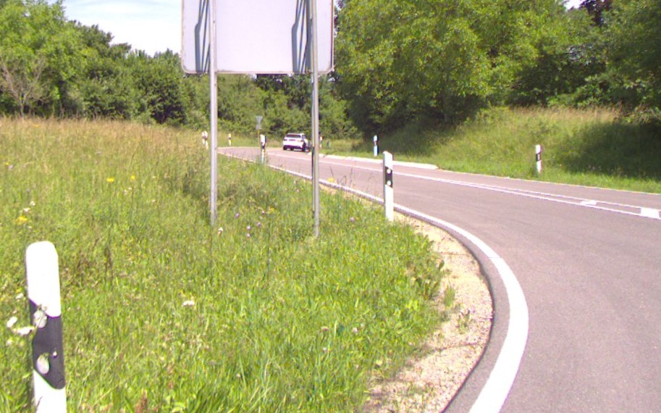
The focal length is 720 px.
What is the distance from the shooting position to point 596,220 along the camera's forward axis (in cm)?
1170

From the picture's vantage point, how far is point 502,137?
31733 millimetres

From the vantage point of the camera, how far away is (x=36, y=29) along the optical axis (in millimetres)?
40693

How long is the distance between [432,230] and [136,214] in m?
4.14

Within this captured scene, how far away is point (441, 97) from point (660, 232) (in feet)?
95.0

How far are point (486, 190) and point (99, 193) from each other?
981cm

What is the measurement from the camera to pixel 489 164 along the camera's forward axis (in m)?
26.5

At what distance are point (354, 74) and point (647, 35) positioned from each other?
74.9 ft

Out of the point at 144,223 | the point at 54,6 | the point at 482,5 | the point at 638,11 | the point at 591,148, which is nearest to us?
the point at 144,223

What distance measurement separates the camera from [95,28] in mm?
63167

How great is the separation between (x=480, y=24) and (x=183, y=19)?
29.0 meters

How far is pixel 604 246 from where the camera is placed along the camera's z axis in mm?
9176

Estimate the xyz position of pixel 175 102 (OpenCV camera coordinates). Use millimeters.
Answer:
(-13040, -8283, 59068)

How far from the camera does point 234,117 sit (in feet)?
241

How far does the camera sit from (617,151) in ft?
83.7

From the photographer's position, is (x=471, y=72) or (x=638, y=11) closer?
(x=638, y=11)

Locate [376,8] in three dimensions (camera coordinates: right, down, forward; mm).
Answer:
(2328, -9746, 36968)

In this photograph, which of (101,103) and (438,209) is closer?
(438,209)

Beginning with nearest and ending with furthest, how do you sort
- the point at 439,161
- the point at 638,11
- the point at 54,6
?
the point at 638,11 < the point at 439,161 < the point at 54,6

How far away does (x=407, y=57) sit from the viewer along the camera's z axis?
133ft

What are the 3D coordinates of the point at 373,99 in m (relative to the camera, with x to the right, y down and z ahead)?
(2.62, -6.53, 46.37)

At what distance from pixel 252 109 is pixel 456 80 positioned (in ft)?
139

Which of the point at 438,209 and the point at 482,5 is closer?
the point at 438,209
